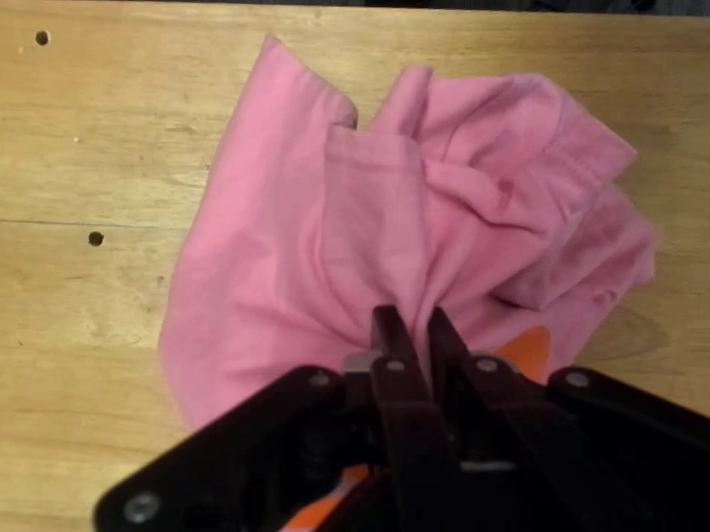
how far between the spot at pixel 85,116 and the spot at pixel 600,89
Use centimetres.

32.4 cm.

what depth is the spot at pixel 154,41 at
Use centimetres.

33.8 cm.

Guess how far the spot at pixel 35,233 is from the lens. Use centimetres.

33.6 cm.

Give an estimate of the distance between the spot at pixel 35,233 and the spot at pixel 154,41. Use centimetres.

14.6 cm.

